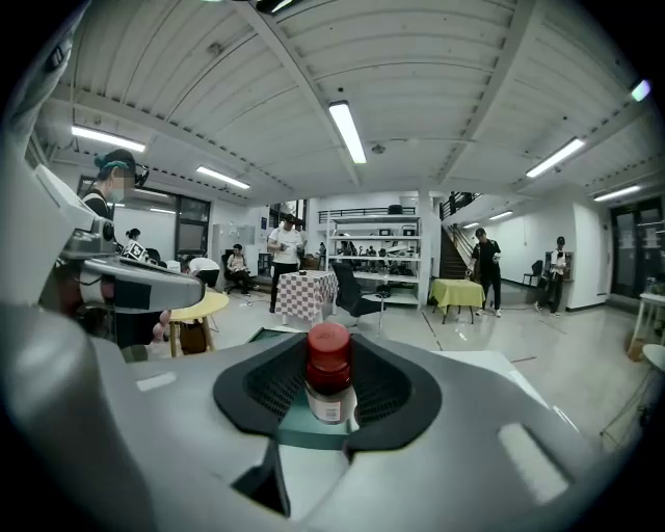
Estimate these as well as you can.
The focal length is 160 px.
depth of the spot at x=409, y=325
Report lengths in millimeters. Around 2210 mm.
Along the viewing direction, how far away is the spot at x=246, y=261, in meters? Around 4.726 m.
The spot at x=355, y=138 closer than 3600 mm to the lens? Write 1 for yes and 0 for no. 1
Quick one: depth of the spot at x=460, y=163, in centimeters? Around 222.8 cm.
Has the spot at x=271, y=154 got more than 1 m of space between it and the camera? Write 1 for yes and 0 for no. 1
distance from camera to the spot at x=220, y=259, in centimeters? Around 391.7 cm.
